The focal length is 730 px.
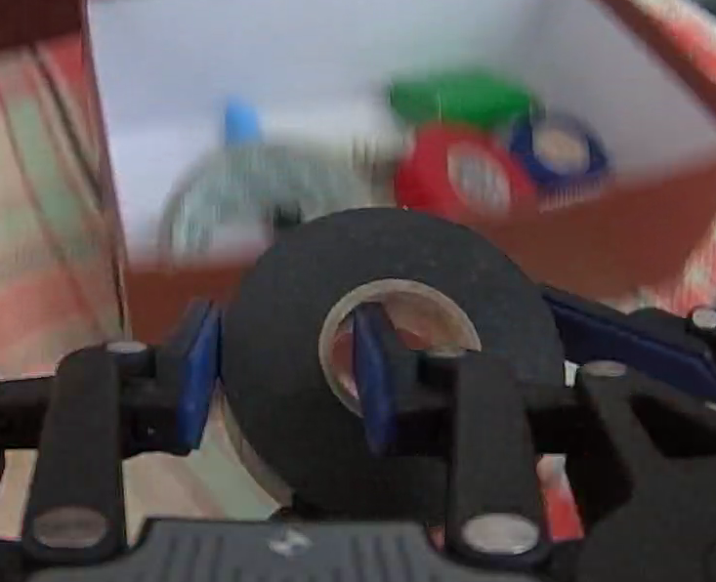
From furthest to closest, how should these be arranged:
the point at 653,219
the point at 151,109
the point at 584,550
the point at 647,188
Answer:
1. the point at 151,109
2. the point at 653,219
3. the point at 647,188
4. the point at 584,550

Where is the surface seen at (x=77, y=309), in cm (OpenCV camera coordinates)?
(-12.0, 1.1, 30.0)

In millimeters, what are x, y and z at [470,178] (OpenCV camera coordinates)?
(52, -51, 333)

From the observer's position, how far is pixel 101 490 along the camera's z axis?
7.1 centimetres

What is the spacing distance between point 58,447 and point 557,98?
1.332 ft

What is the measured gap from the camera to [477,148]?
34.9 cm

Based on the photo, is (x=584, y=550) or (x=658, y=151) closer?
(x=584, y=550)

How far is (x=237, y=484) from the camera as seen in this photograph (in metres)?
0.265

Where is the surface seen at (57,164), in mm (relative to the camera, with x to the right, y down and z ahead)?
(-155, -62, 350)

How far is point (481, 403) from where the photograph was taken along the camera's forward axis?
0.091m

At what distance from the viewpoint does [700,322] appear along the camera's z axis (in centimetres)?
20.5

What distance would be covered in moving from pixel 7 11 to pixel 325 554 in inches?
17.23

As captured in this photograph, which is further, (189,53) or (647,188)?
(189,53)

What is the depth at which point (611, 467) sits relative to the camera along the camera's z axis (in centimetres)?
8.2

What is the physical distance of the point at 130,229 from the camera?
0.331 metres

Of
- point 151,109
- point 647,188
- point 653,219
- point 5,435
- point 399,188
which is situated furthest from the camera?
point 151,109

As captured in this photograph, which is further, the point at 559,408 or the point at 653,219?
the point at 653,219

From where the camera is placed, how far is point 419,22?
38.7cm

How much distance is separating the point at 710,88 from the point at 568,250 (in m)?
0.121

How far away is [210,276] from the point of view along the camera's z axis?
0.209m

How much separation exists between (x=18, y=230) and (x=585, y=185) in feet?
0.955

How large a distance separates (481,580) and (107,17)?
31.7cm

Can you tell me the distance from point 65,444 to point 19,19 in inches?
16.38
